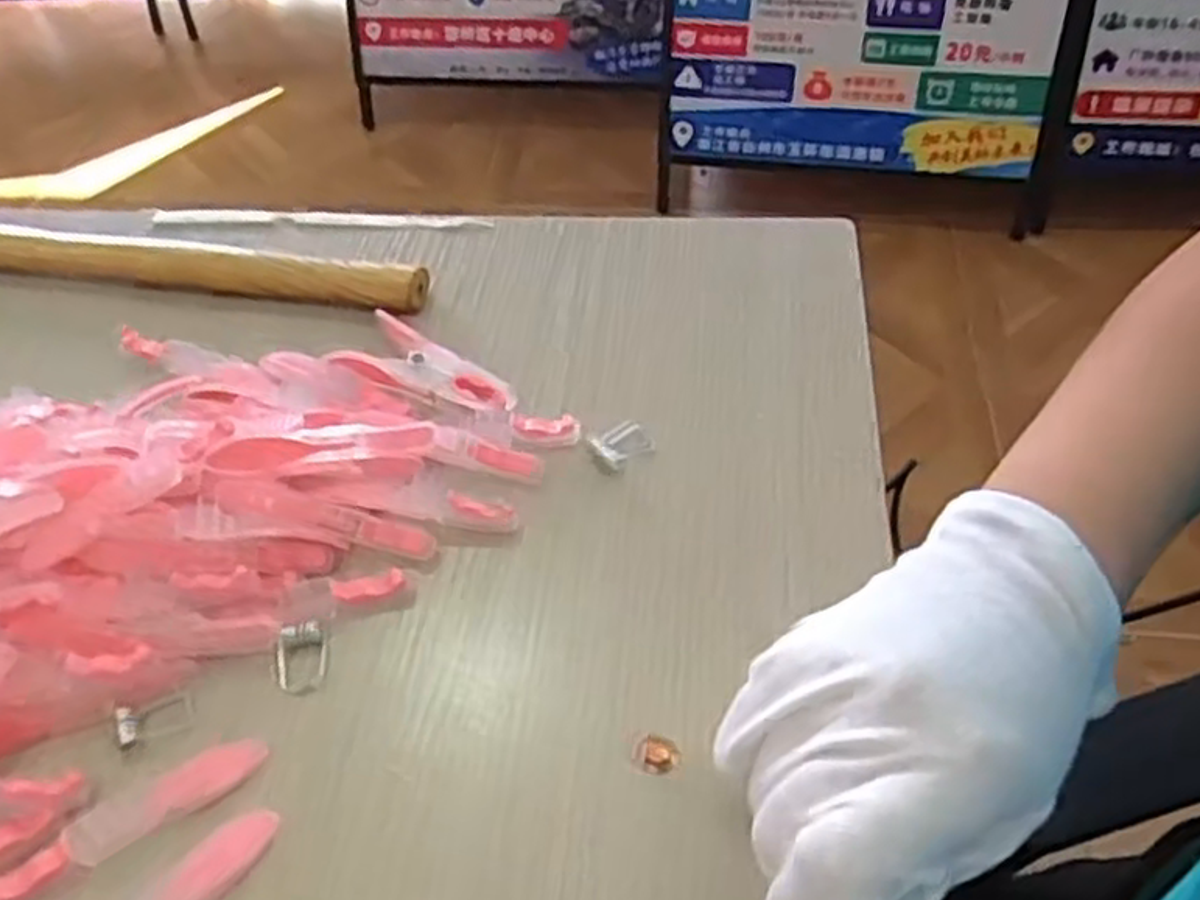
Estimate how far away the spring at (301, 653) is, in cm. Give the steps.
Edges: (303, 622), (303, 695)
True span: about 2.3 cm
Span in pixels = 695 - 622 = 73 px
Focal length: about 1040 px
Distance = focal length * true span / span in pixels = 1040 * 2.3 / 73 = 32.8 cm
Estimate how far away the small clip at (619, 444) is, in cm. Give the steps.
Edges: (593, 461), (646, 432)
True span: about 2.2 cm
Span in pixels = sqrt((646 - 593)^2 + (461 - 432)^2) = 60 px
Distance = focal length * true span / span in pixels = 1040 * 2.2 / 60 = 38.1 cm
